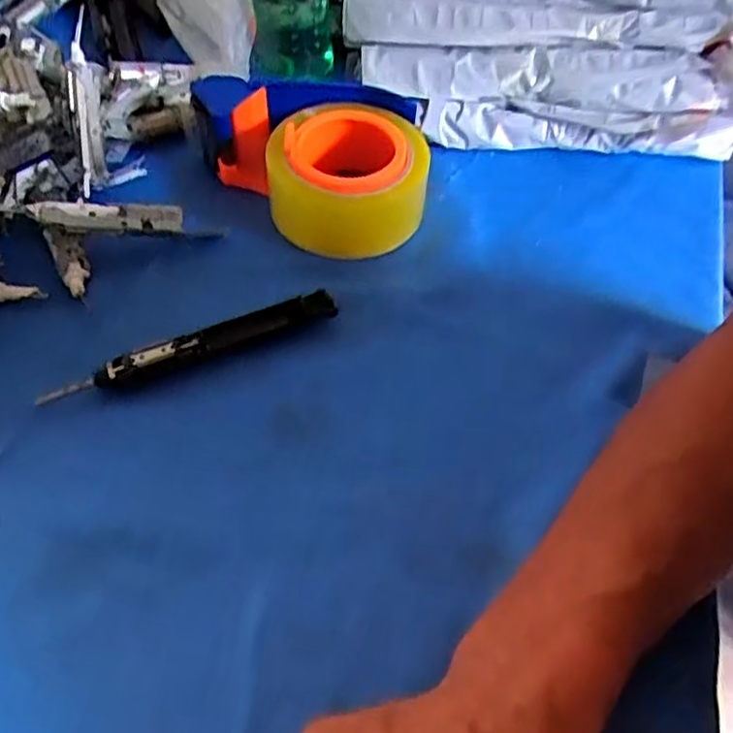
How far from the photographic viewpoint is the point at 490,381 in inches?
15.98

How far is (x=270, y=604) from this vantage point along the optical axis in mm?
318

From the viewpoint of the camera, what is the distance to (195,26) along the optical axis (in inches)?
21.93

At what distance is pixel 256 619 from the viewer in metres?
0.315

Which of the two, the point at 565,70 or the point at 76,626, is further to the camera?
the point at 565,70

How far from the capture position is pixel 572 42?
0.498 meters

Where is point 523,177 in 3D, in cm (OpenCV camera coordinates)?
(11.5, -13.8, 51.7)

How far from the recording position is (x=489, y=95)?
512 mm

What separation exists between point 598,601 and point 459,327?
197mm

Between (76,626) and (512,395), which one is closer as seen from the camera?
(76,626)

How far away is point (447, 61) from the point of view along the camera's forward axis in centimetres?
50.9

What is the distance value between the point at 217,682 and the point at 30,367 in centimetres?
21.0

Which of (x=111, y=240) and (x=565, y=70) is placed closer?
(x=111, y=240)

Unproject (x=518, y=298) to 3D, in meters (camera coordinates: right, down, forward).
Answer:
(0.097, -0.044, 0.453)

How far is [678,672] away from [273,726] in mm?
168

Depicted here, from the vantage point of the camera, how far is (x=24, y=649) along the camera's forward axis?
0.309 meters

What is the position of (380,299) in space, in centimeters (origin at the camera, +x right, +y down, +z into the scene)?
(0.8, -4.1, 42.7)

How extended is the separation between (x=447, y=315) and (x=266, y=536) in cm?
17.5

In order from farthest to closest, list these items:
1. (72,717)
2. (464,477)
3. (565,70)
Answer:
(565,70)
(464,477)
(72,717)

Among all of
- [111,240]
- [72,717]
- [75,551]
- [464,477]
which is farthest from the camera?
[111,240]

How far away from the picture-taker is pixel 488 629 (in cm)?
28.6

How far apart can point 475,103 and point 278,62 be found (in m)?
0.162

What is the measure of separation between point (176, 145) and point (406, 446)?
0.934 ft
